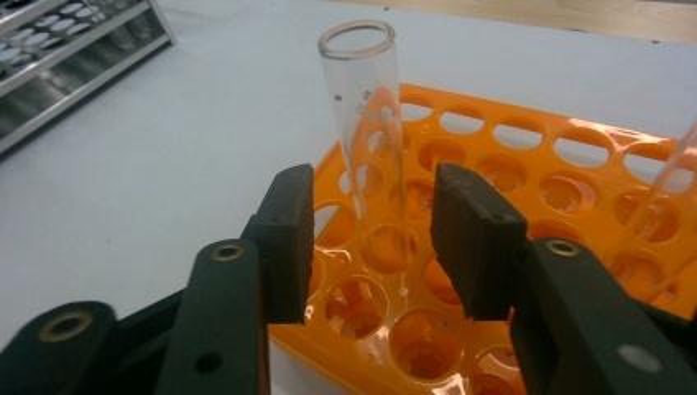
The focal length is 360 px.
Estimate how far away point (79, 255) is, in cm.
19.6
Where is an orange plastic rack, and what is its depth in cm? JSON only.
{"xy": [388, 339], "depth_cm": 9.9}
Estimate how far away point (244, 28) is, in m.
0.336
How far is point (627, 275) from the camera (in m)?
0.100
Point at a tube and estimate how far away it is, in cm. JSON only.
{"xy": [364, 63], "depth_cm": 6.7}
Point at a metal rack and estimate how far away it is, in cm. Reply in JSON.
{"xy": [45, 84], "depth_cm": 26.7}
